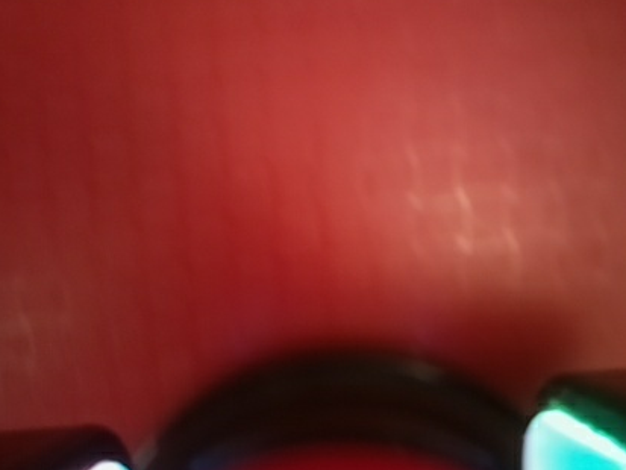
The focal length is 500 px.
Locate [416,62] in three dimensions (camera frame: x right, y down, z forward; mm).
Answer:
(19, -31, 92)

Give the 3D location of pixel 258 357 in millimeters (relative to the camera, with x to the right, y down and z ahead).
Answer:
(-10, 23, 94)

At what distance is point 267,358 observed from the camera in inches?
3.68

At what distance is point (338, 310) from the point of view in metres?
0.093

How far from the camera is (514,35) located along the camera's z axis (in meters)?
0.092

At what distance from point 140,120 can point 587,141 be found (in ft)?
0.272

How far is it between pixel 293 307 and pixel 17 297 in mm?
54

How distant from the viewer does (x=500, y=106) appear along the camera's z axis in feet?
0.301

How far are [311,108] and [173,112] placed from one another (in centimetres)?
2.5

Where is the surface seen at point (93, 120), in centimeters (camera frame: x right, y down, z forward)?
(-4.1, -2.1, 9.5)

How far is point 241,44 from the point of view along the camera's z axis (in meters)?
0.094

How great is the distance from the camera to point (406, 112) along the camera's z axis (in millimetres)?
92

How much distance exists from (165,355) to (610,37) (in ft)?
0.337

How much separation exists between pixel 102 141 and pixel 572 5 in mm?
91

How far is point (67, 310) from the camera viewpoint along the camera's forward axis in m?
0.095

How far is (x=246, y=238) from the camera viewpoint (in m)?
0.094

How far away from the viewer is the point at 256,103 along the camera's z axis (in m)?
0.094

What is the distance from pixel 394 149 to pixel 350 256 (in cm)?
2.1
